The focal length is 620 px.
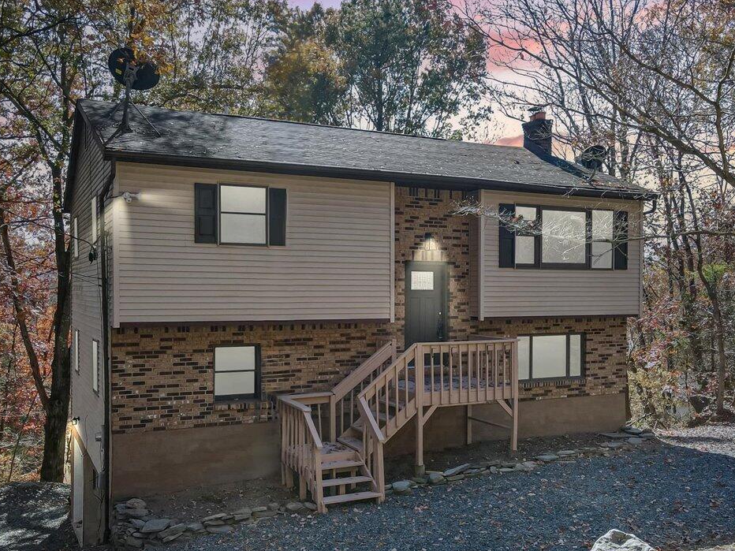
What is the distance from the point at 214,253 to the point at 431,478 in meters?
5.57

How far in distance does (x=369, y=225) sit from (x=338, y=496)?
498cm

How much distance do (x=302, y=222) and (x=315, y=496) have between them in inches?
189

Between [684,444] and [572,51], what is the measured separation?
9.34 m

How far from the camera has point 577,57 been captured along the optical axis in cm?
796

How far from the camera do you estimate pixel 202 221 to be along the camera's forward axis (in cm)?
1068

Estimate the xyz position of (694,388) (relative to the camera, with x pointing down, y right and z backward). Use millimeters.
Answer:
(3828, 11079, -20603)

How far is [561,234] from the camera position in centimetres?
1355

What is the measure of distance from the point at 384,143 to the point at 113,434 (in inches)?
333

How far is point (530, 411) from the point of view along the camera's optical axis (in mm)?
13412

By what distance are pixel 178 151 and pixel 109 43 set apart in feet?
29.7

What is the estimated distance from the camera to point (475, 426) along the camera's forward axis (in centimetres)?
1311

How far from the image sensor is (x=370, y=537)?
8.50m

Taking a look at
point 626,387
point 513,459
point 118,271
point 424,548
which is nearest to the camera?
point 424,548

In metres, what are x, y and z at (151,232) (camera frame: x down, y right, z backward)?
(-0.71, -3.58, -10.30)

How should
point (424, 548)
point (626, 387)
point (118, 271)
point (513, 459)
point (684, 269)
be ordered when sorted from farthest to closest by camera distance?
point (684, 269) → point (626, 387) → point (513, 459) → point (118, 271) → point (424, 548)

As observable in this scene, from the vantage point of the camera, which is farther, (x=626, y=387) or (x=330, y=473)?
(x=626, y=387)

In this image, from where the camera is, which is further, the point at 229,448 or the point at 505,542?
the point at 229,448

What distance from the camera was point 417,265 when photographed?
12836 millimetres

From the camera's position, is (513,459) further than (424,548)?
Yes

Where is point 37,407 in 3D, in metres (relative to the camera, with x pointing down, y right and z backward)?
(5.04, -12.52, -23.24)

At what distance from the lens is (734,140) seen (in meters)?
8.16

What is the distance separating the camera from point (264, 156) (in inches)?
435
